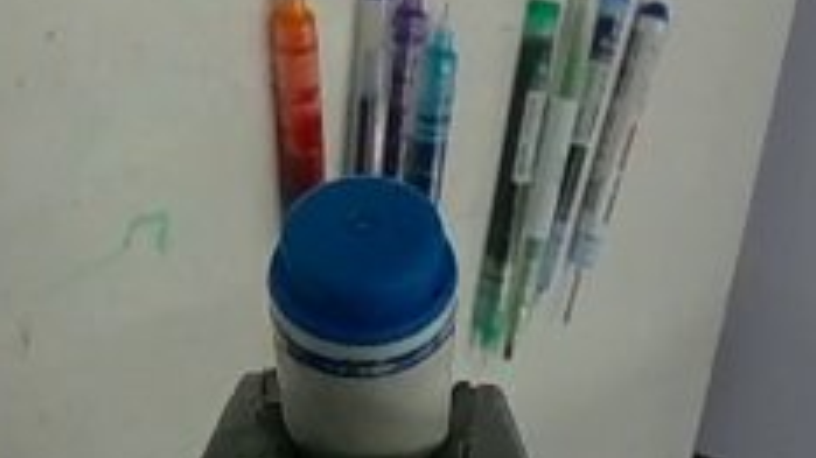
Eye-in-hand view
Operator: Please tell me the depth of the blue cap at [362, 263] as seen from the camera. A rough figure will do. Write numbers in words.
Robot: Eleven centimetres.
